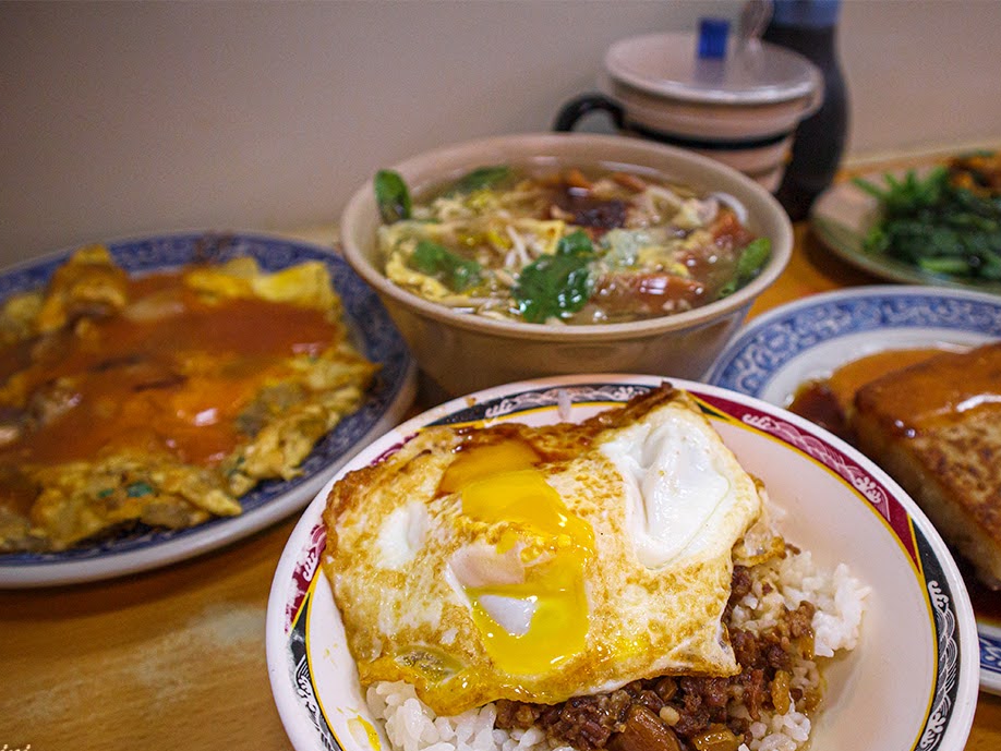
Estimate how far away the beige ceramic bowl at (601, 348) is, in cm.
36.0
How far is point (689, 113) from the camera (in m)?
0.47
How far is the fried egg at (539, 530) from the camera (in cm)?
28.7
